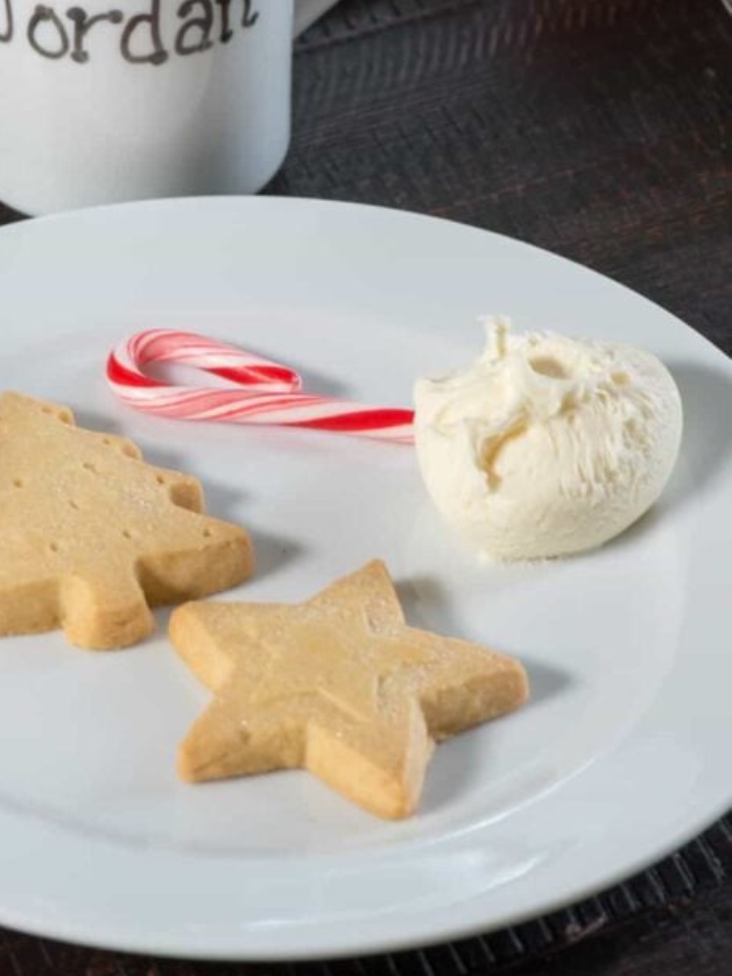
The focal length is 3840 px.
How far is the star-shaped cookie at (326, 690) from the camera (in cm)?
77.3
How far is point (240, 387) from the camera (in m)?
0.855
